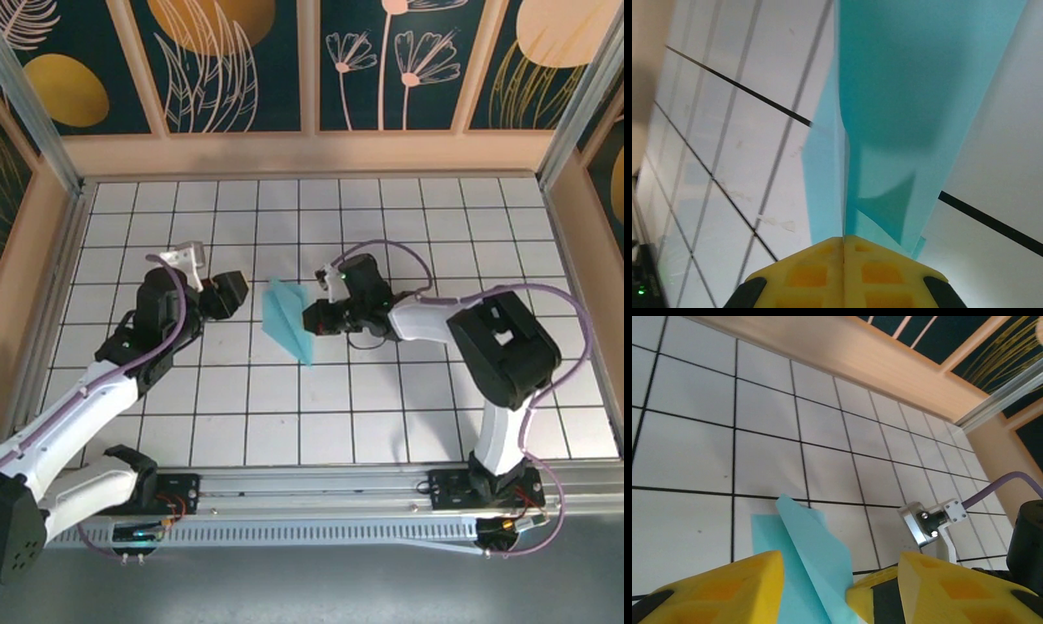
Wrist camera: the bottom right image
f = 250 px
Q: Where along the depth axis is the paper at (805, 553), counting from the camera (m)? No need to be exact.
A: 0.28 m
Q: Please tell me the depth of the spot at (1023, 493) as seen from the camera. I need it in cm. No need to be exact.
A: 69 cm
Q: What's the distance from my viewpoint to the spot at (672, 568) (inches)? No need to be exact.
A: 9 in
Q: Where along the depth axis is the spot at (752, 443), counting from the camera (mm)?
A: 346 mm
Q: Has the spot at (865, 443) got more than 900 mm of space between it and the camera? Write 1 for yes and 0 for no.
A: 0
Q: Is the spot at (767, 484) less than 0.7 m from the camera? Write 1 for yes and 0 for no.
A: 1
